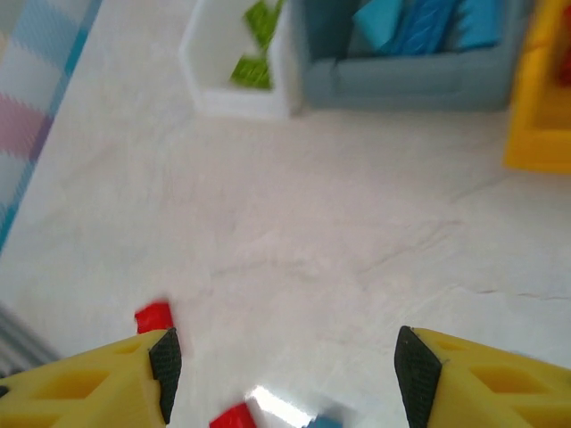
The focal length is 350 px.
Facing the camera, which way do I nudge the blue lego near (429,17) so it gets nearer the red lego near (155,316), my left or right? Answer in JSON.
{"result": "right"}
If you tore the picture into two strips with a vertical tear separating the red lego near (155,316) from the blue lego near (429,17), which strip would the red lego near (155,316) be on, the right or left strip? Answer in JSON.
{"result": "left"}
